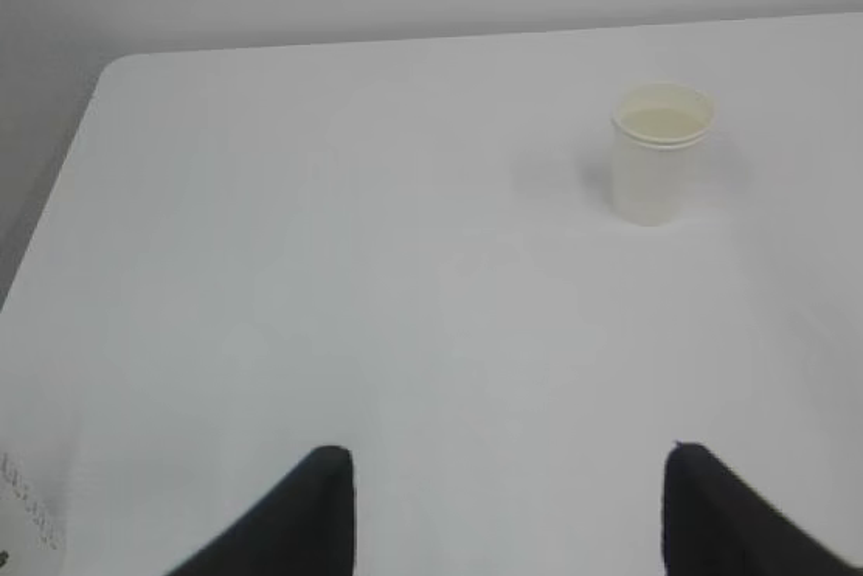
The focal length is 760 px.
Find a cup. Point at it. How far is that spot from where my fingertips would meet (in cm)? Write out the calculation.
Where the fingertips would meet: at (511, 501), depth ≈ 12.0 cm
Cup: at (660, 117), depth ≈ 56.5 cm
Forward = object depth − fingertip depth = 56.5 − 12.0 = 44.5 cm
Right of the fingertips ≈ 11.8 cm
Down from the fingertips ≈ -16.7 cm
Distance = √(forward² + right² + down²) = √(44.5² + 11.8² + (-16.7)²) = 49.0 cm
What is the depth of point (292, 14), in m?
0.770
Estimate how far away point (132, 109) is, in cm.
69.2
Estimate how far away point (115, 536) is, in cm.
41.9
